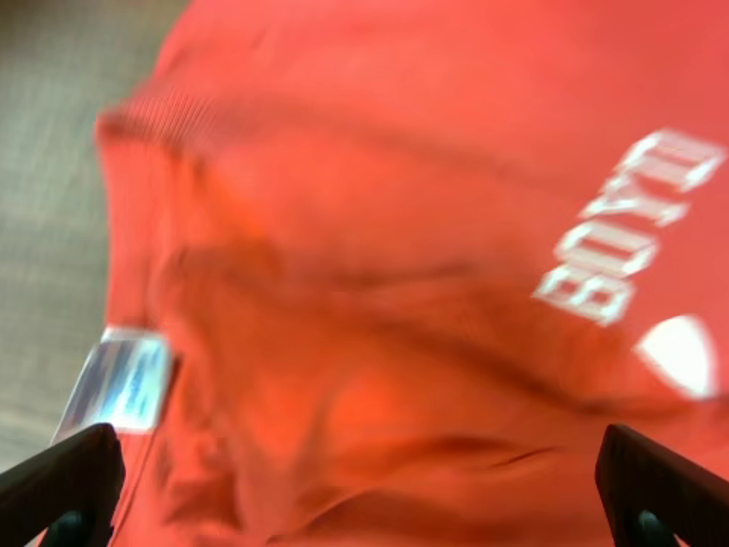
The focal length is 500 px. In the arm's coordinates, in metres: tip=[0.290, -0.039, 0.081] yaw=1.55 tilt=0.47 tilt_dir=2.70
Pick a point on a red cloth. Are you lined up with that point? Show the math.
Red cloth: at (365, 149)
Going straight down, the gripper lands at: (311, 355)
Gap right in the image ≈ 0.020 m
Gap up in the image ≈ 0.078 m
Image right, in the arm's axes = (cos(yaw), sin(yaw)) = (cos(1.55), sin(1.55)) = (0.021, 1.000)
Image up, in the arm's axes = (-sin(yaw), cos(yaw)) = (-1.000, 0.021)
Move = gap right * image right + gap up * image up = 0.020 * (0.021, 1.000) + 0.078 * (-1.000, 0.021) = (-0.078, 0.022) m
New position = tip + move = (0.290, -0.039) + (-0.078, 0.022) = (0.212, -0.017) m
Distance to move = sqrt((-0.078)^2 + 0.022^2) = 0.081 m
Lined up (within 0.02 m)? 0.081 >= 0.02, so no
